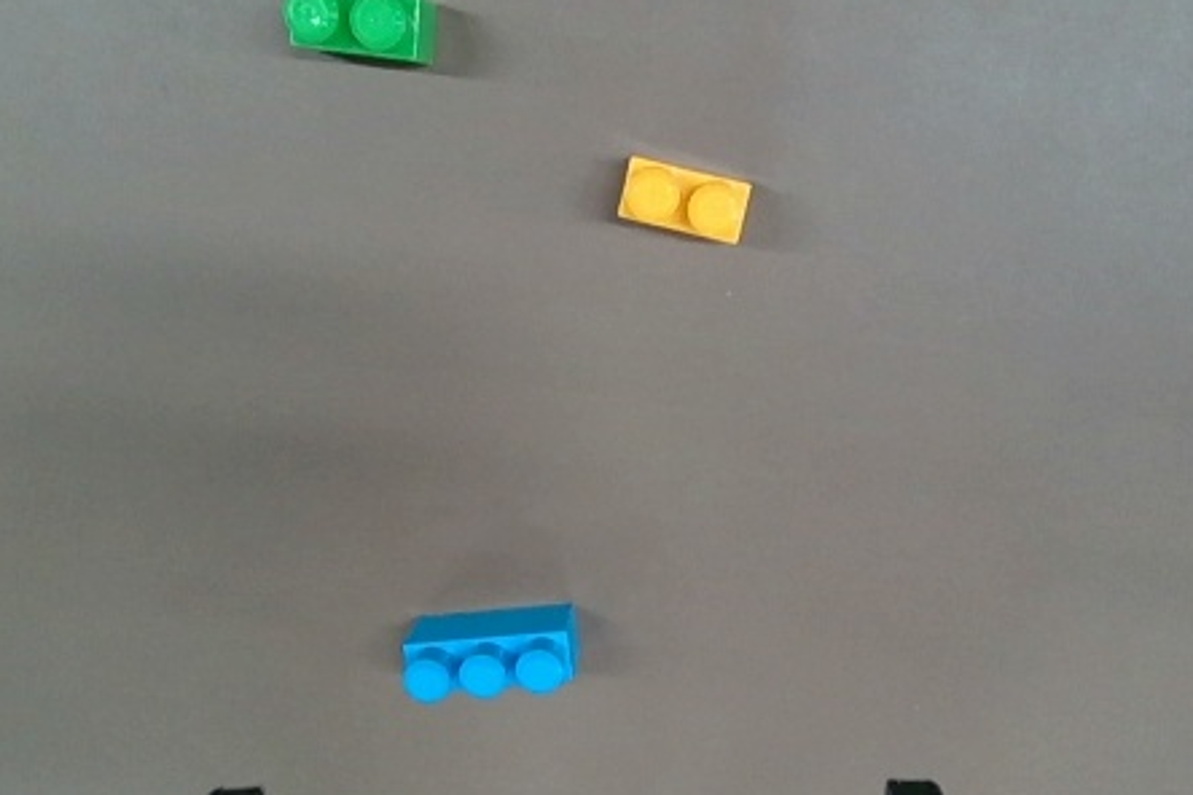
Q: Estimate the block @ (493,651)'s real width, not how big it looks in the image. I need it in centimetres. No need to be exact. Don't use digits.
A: Five centimetres.
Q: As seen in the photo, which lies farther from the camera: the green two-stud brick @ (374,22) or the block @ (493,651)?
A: The block.
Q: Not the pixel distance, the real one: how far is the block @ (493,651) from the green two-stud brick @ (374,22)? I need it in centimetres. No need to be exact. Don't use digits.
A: Thirty-four centimetres.
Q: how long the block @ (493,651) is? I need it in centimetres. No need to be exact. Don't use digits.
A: Ten centimetres.
